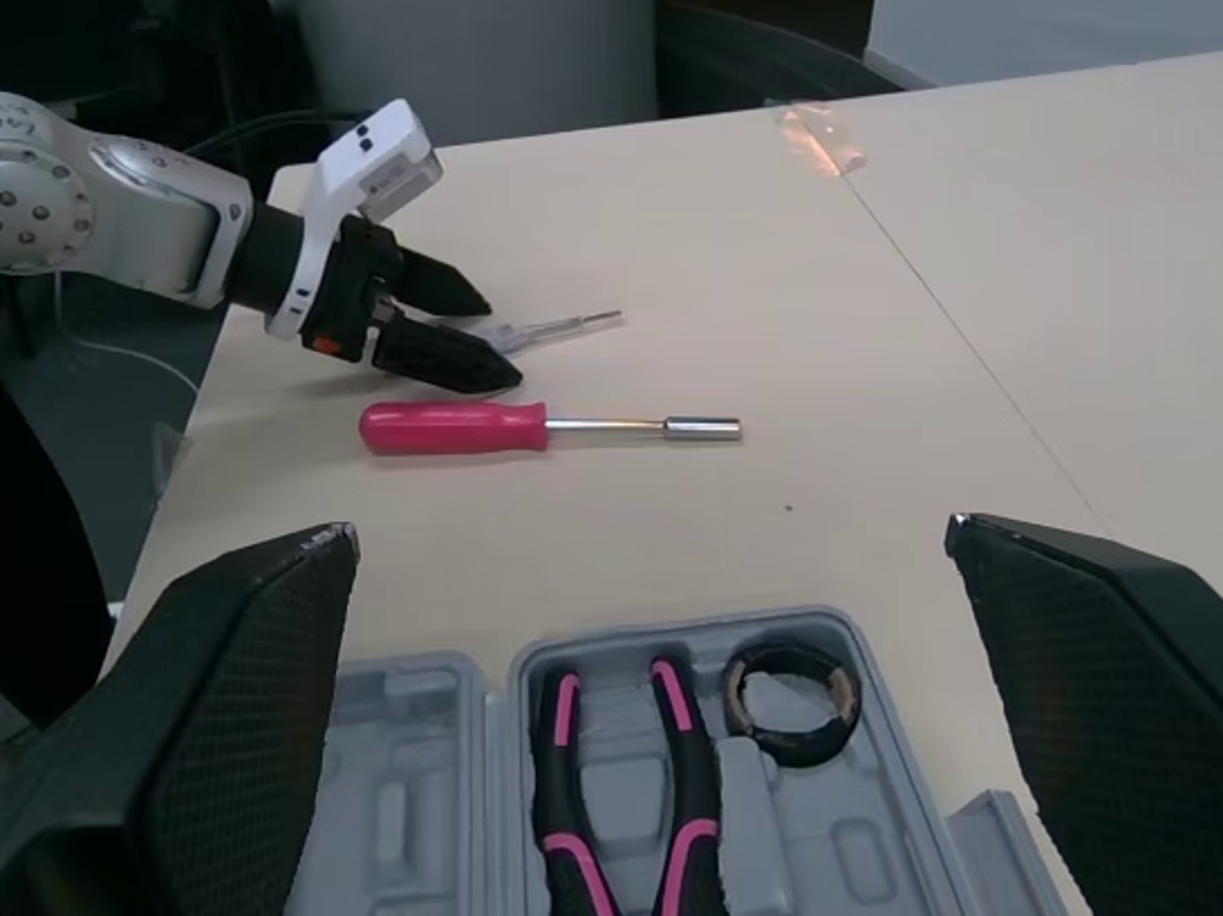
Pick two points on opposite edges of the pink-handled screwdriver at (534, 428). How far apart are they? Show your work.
Real span ≈ 17.8 cm
Edges: (361, 428), (740, 428)
Span in pixels = 740 - 361 = 379 px
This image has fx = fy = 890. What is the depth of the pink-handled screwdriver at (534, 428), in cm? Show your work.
Depth = focal length × real span / span in pixels = 890 × 17.8 / 379 = 41.8 cm
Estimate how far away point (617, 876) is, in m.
0.256
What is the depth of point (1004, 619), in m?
0.092
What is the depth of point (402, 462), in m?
0.420
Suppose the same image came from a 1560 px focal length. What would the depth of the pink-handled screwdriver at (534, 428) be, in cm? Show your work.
Depth = focal length × real span / span in pixels = 1560 × 17.8 / 379 = 73.3 cm
